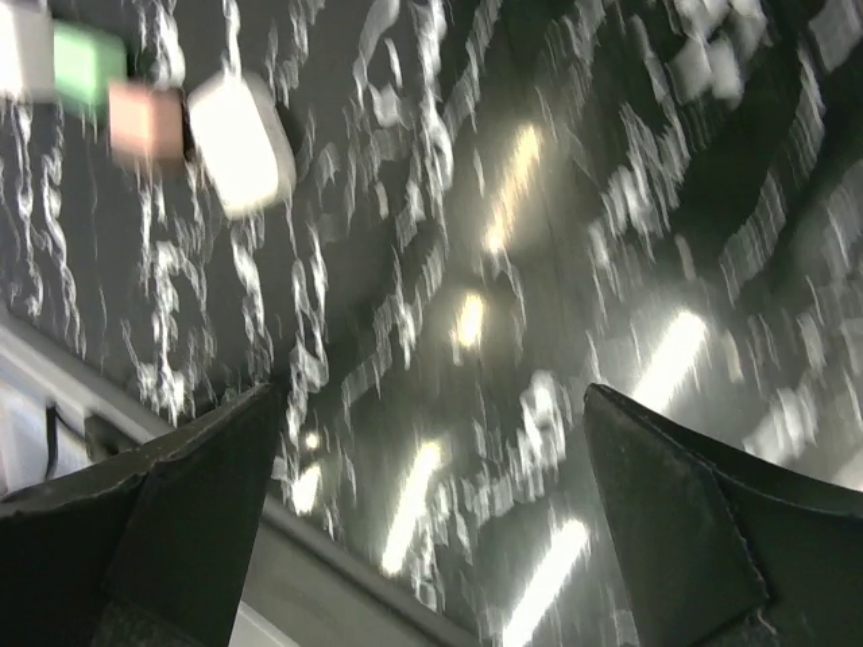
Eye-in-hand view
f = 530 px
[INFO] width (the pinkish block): 4.5 cm.
